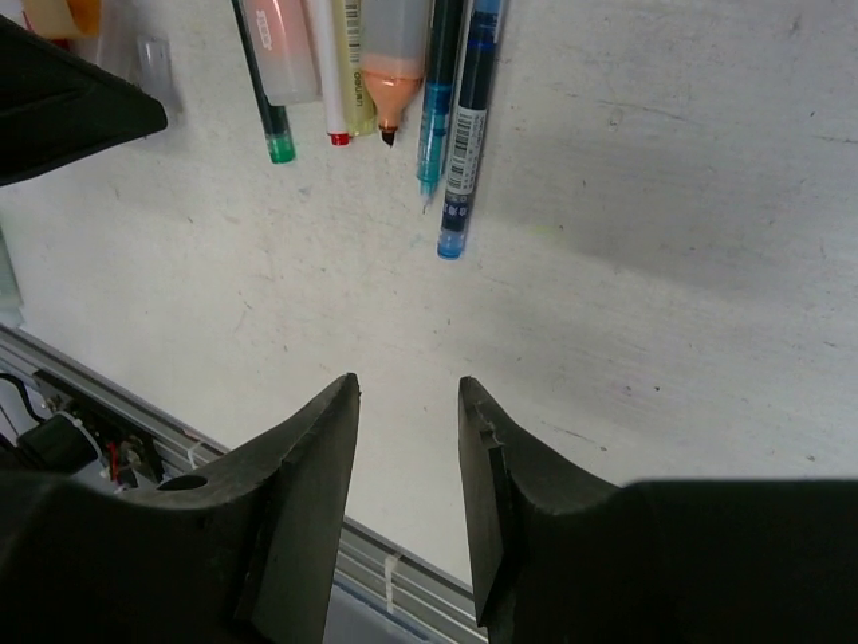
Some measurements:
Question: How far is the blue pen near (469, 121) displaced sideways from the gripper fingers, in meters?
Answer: It's 0.019 m right.

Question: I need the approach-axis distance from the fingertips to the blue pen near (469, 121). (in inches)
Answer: 3.3 in.

